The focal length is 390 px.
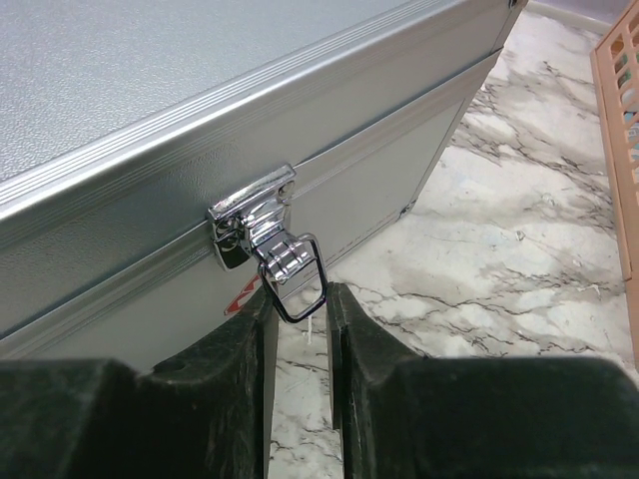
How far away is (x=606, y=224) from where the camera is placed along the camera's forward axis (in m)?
0.286

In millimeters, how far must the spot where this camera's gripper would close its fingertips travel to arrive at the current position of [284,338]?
83

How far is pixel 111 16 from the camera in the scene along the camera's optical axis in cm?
9.5

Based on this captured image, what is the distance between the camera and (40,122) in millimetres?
77

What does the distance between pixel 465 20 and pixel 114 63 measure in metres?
0.109

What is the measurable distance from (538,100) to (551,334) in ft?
0.705

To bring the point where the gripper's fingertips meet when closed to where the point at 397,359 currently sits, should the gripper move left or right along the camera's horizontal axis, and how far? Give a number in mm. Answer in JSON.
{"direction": "right", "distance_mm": 22}

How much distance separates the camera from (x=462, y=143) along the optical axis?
30.8 cm

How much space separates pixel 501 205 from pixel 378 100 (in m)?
0.193

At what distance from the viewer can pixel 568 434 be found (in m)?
0.030

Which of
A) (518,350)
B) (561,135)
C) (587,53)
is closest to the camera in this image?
(518,350)

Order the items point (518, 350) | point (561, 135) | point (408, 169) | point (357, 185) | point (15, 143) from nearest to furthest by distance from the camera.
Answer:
point (15, 143)
point (357, 185)
point (408, 169)
point (518, 350)
point (561, 135)

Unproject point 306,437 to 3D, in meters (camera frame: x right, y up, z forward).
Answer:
(-0.008, -0.100, 0.200)

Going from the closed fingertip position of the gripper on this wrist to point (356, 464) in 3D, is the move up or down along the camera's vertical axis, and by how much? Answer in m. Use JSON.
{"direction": "down", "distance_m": 0.022}

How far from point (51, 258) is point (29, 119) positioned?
28mm

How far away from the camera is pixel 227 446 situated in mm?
62

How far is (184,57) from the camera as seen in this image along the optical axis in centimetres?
9.0

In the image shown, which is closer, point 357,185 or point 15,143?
point 15,143

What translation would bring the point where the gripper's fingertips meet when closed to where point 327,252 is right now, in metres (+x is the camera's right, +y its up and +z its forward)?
(0.010, 0.012, 0.066)

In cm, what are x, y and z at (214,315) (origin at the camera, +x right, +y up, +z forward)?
(-4.4, -3.1, 16.2)

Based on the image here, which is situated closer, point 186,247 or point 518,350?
point 186,247

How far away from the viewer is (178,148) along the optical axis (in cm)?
8.3

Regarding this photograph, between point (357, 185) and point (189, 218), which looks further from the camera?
point (357, 185)

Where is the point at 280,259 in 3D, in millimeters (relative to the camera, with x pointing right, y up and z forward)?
(-13, -6, 123)

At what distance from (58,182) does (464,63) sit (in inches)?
5.68

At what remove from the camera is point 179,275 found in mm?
120

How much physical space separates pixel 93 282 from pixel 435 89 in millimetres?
132
